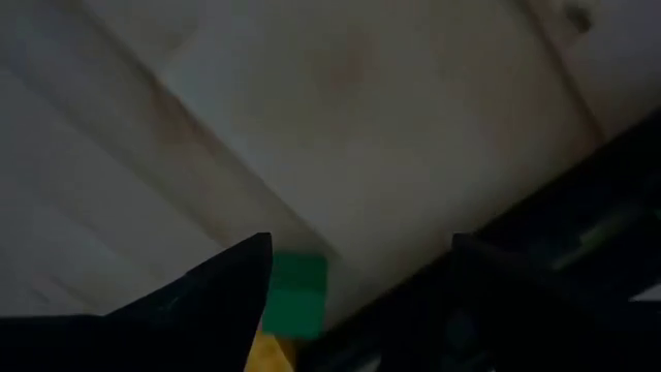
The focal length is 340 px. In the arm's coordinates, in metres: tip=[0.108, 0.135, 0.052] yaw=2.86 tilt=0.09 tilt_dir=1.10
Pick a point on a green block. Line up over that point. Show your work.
Green block: pixel (292, 319)
Spot straight below the gripper: (358, 168)
Error right in the picture ≈ -0.032 m
Error up in the picture ≈ -0.067 m
Picture right, in the arm's axes = (cos(yaw), sin(yaw)) = (cos(2.86), sin(2.86)) = (-0.961, 0.278)
Picture up, in the arm's axes = (-sin(yaw), cos(yaw)) = (-0.278, -0.961)
Move = error right × picture right + error up × picture up = -0.032 × (-0.961, 0.278) + (-0.067) × (-0.278, -0.961) = (0.049, 0.055) m
Goal = tip + move = (0.108, 0.135) + (0.049, 0.055) = (0.157, 0.190) m
Distance to move = √(0.049² + 0.055²) = 0.074 m
Lined up to begin with (within 0.02 m)? 0.074 ≥ 0.02, so no
